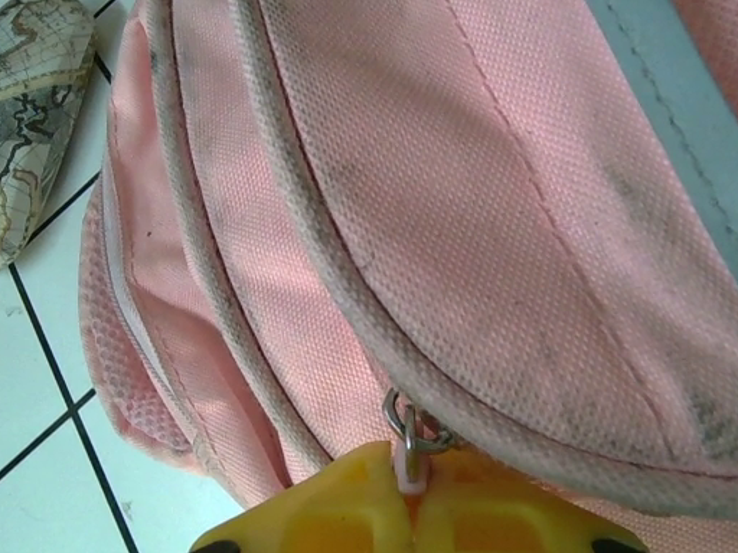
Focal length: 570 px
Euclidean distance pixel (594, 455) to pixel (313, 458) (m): 0.053
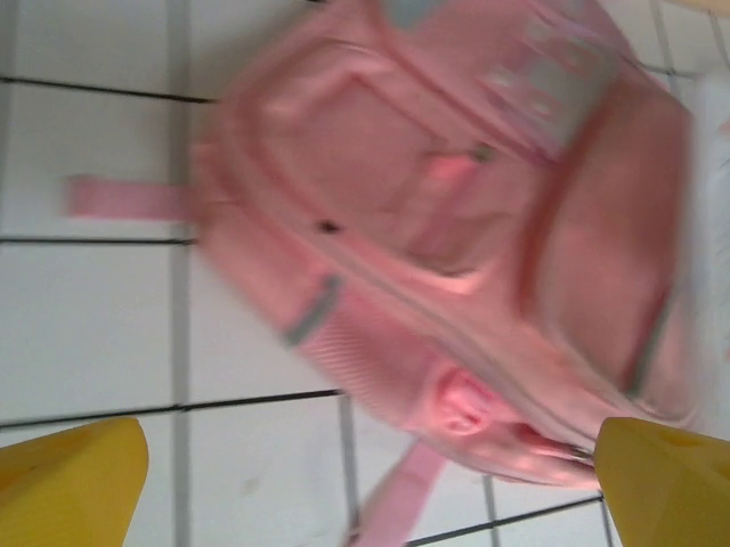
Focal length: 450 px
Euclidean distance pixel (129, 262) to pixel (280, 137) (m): 0.118
